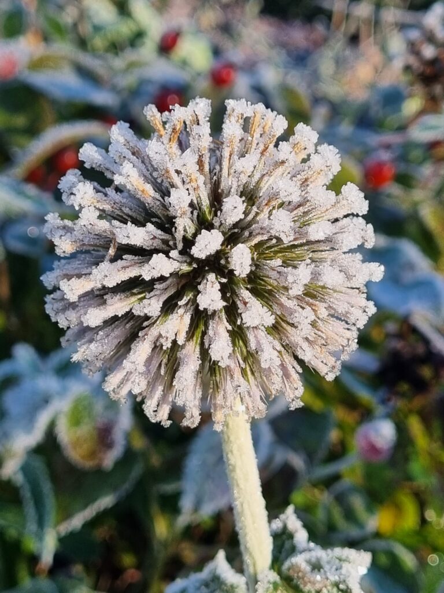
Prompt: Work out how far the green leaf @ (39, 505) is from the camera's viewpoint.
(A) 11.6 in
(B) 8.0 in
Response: (B)

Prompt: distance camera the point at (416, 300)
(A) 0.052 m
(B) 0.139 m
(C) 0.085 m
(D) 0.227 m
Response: (D)

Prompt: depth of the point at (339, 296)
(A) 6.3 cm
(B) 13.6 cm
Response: (B)

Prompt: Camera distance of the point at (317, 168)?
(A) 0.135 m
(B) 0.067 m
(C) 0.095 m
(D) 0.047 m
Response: (A)

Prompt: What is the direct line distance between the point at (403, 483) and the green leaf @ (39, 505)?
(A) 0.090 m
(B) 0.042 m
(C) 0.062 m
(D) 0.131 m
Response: (A)

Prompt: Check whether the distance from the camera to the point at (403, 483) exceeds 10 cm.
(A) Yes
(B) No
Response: (A)

